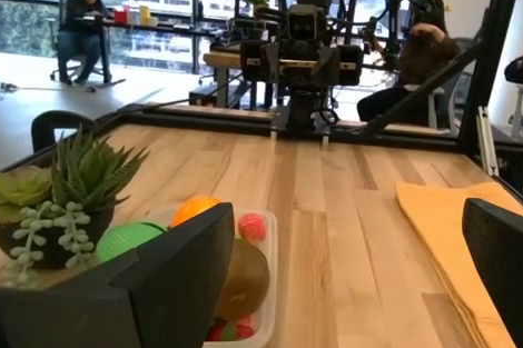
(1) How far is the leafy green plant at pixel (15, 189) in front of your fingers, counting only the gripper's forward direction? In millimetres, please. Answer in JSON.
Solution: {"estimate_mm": 184}
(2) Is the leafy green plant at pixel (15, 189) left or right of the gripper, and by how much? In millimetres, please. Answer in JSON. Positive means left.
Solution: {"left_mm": 271}
